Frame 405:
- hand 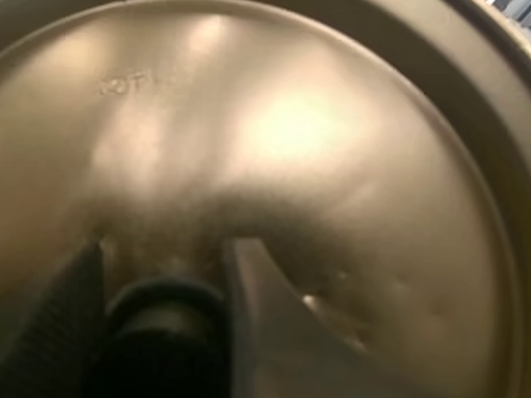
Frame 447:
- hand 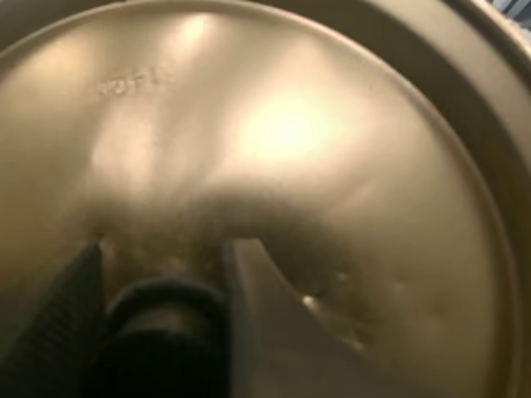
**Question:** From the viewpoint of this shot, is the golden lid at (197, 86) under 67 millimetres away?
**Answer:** no

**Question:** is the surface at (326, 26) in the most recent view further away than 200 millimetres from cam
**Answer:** no

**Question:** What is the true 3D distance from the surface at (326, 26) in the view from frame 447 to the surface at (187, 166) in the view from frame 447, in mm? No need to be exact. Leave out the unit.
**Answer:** 43

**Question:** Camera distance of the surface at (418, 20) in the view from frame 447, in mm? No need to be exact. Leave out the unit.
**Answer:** 140

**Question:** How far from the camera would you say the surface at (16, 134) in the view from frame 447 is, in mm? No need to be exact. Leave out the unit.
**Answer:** 143

